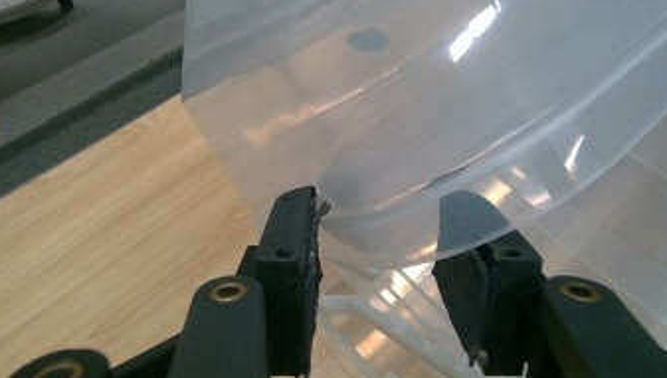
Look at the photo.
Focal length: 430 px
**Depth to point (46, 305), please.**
Around 333 millimetres.

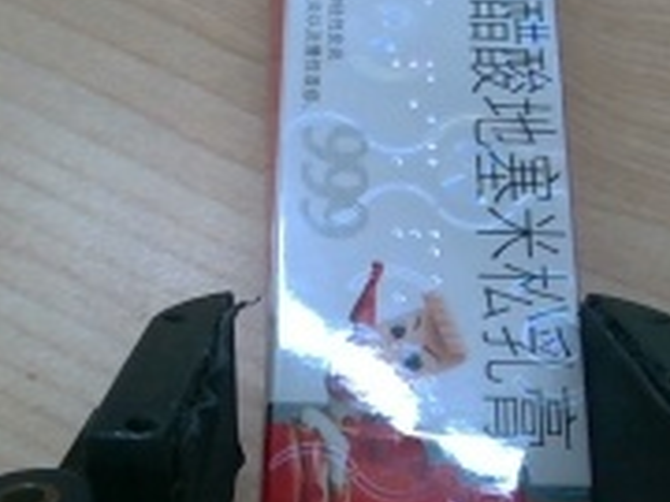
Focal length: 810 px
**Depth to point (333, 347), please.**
Around 89 millimetres.

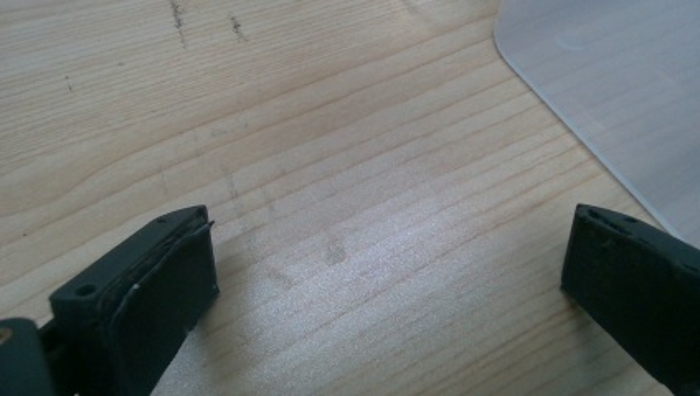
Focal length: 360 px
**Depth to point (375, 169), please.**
Around 115 millimetres.

